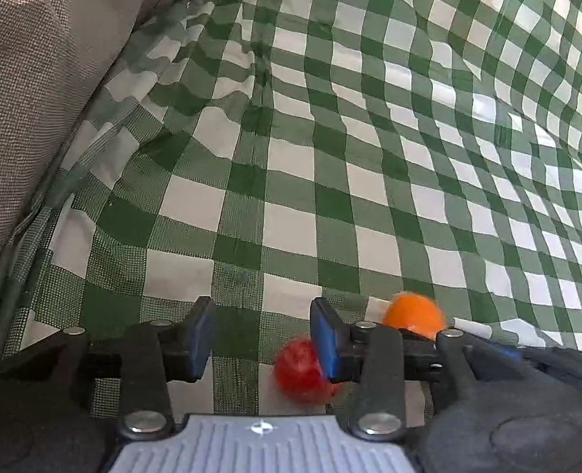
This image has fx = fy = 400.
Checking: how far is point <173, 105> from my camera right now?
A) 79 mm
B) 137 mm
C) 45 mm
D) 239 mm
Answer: D
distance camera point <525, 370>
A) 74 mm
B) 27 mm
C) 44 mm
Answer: A
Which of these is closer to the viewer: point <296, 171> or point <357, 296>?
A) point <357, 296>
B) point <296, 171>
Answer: A
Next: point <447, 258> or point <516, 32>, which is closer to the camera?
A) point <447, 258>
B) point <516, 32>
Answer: A
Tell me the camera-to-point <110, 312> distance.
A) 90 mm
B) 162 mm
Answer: B
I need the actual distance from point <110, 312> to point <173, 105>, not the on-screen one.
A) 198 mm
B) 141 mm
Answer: B
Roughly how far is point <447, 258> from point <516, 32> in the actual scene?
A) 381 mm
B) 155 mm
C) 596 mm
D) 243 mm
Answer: A
